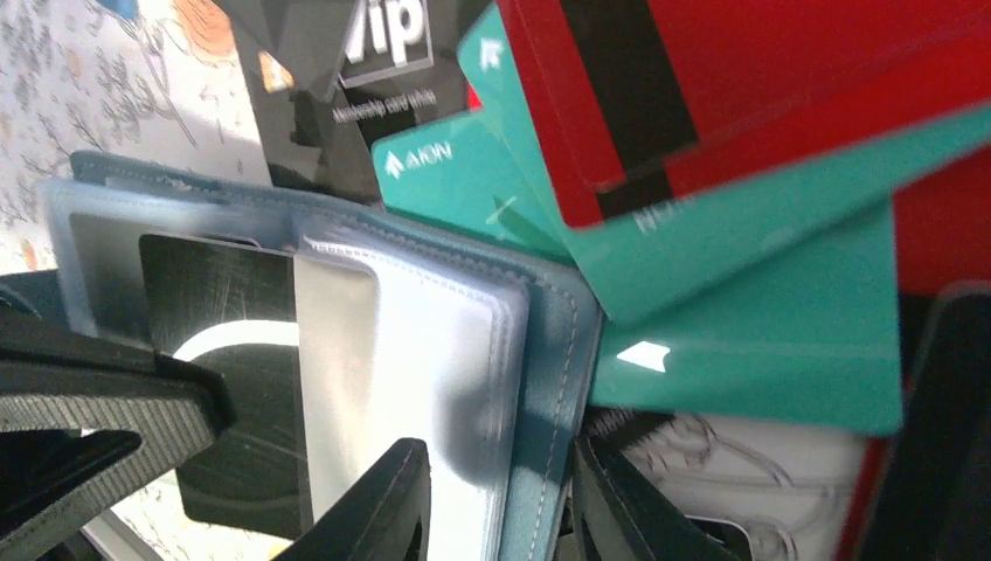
<question>which direction should the robot hand go, and how much, to face the black VIP card near (217, 285) straight on
A. left by 6.8 centimeters and down by 2.2 centimeters B. left by 6.8 centimeters and up by 2.2 centimeters C. right by 6.8 centimeters and down by 2.2 centimeters D. right by 6.8 centimeters and up by 2.2 centimeters</question>
<answer>B.</answer>
<question>Advance the TCP 2 centimeters along its approach direction: would it remain short of the black VIP card near (217, 285)?
A. No B. Yes</question>
<answer>B.</answer>
